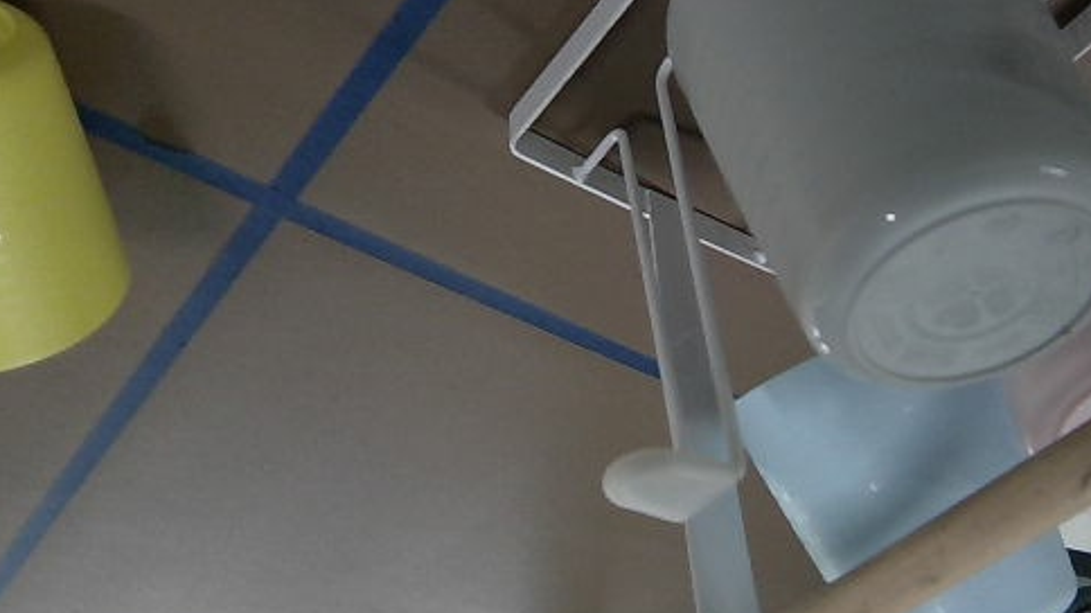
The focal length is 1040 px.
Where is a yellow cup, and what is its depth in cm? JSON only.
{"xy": [39, 253], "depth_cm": 29.0}
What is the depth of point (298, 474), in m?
0.469
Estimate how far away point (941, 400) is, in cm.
25.0
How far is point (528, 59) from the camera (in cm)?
31.7
